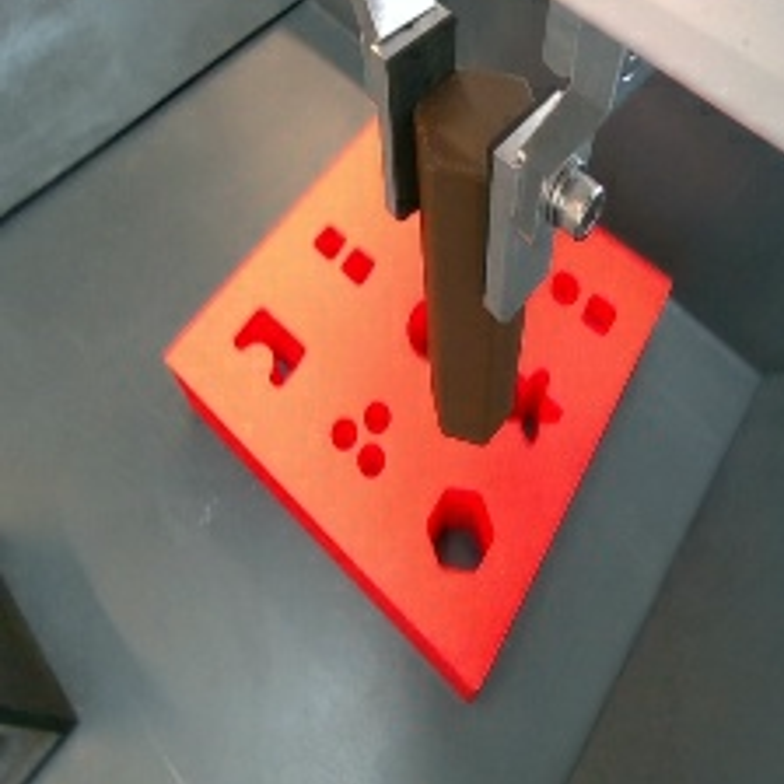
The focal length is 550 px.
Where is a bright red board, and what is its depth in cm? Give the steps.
Pixel: (306, 362)
Edges: (213, 304), (576, 485)
Apparent size = √((576 − 213)² + (485 − 304)²) = 406 px
True size ≈ 23.4 cm
Depth = focal length × true size ÷ apparent size = 550 × 23.4 ÷ 406 = 31.7 cm
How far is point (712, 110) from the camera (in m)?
0.33
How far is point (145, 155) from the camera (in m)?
0.46
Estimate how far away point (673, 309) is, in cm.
41.3
